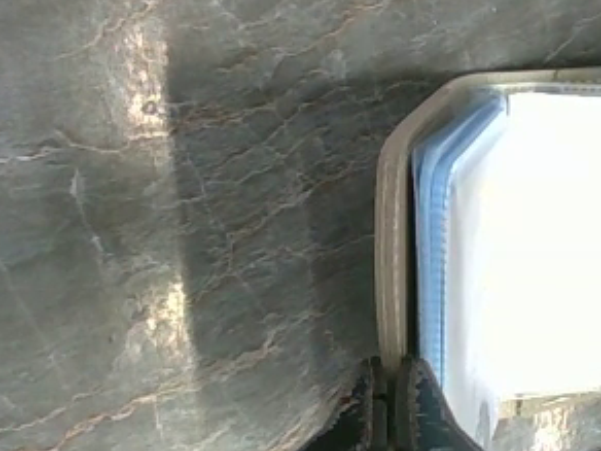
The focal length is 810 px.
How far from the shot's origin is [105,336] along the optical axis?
17.3 cm

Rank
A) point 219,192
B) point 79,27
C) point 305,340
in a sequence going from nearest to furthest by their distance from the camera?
point 79,27 < point 219,192 < point 305,340

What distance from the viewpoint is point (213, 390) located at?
0.189 metres

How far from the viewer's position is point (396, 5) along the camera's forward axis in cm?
18.0

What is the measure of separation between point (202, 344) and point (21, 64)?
0.229ft

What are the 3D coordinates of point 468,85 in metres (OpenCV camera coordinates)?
(0.040, -0.033, 0.192)

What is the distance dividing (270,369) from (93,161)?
66 millimetres

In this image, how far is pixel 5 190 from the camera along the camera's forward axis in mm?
156

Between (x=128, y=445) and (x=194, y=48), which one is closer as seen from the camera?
(x=194, y=48)

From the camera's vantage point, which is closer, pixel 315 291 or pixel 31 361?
pixel 31 361

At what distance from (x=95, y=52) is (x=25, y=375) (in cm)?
6.6

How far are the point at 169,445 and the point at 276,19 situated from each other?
0.098m

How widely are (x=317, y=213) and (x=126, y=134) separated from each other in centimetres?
4.7

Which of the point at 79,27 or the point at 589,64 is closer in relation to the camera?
the point at 79,27

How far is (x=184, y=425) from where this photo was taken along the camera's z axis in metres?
0.188

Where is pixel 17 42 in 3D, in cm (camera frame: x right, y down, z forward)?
(-4.9, -3.2, 14.9)

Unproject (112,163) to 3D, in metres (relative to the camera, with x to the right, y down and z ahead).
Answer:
(-0.036, -0.012, 0.163)

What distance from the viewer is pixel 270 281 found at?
7.37 inches

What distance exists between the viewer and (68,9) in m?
0.151

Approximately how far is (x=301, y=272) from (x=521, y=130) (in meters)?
0.063

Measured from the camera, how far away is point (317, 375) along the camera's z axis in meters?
0.202

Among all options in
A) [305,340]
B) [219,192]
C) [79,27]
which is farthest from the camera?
[305,340]

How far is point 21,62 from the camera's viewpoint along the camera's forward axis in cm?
15.0
